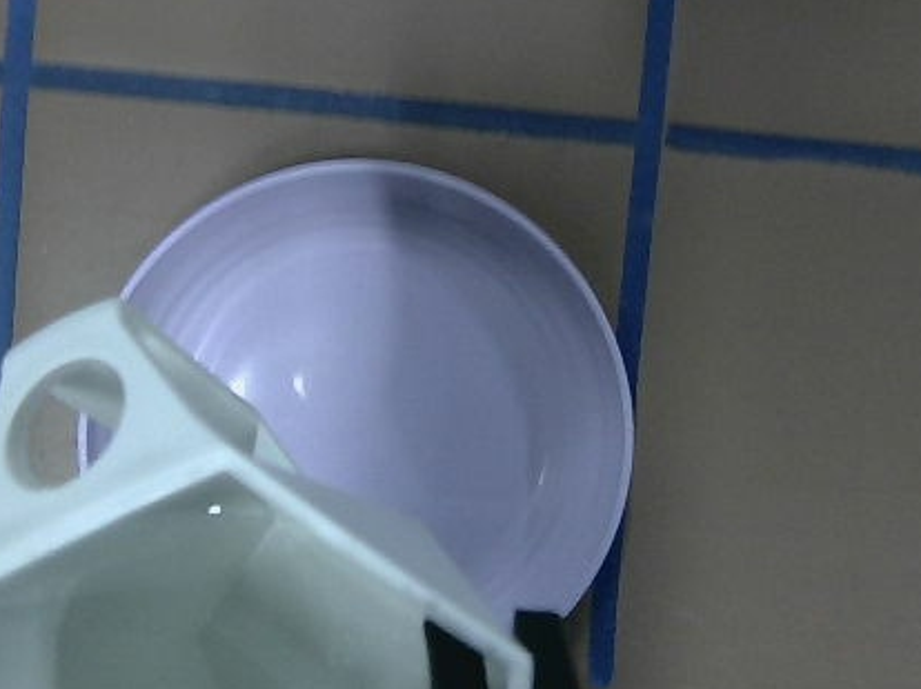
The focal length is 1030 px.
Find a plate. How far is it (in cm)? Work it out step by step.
Pixel: (417, 343)
Endpoints: (214, 201), (624, 496)
Span in pixels = sqrt((624 - 214)^2 + (496 - 201)^2) = 505 px
Physical span: about 18.2 cm
Depth = focal length * physical span / span in pixels = 1030 * 18.2 / 505 = 37.1 cm
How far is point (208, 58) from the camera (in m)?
0.385
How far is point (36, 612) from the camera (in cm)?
16.0
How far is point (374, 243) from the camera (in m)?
0.382
